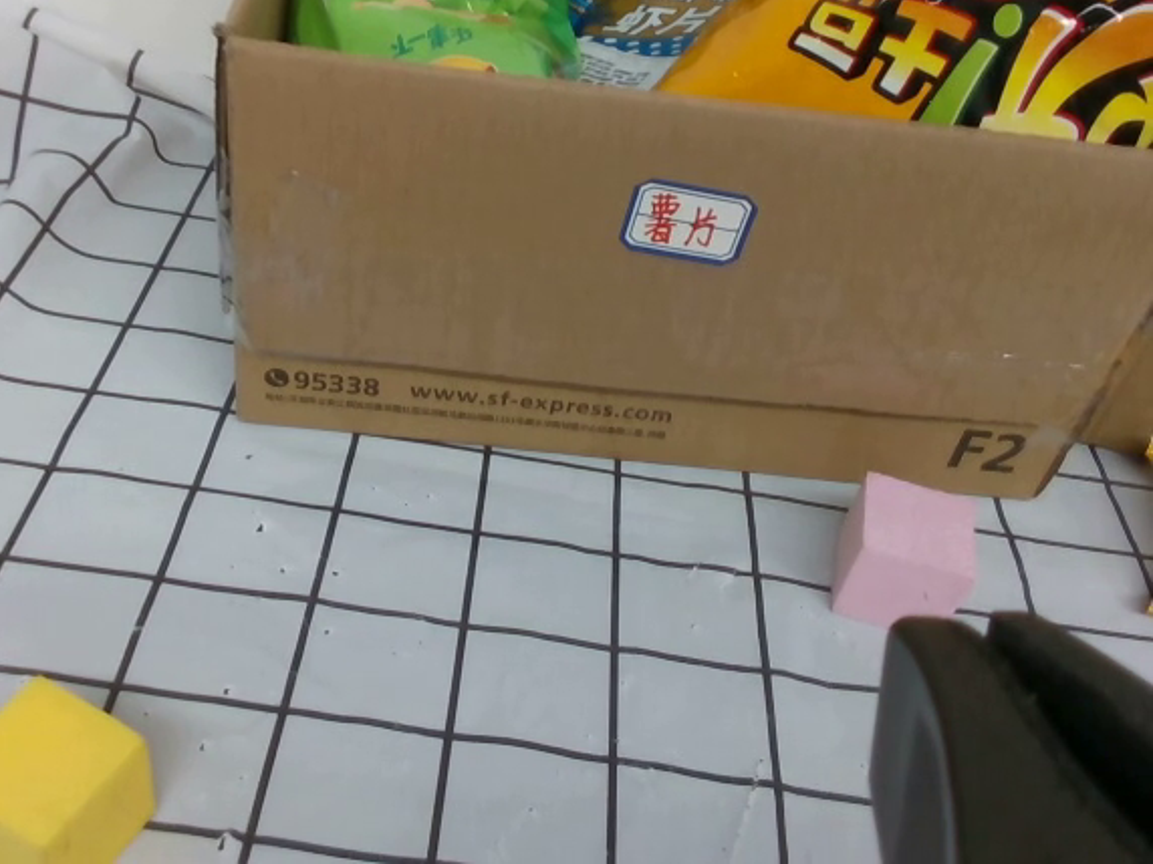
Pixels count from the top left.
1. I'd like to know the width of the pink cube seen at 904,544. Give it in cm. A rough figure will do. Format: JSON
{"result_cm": 5}
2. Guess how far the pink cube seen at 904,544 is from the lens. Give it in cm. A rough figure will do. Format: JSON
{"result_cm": 41}
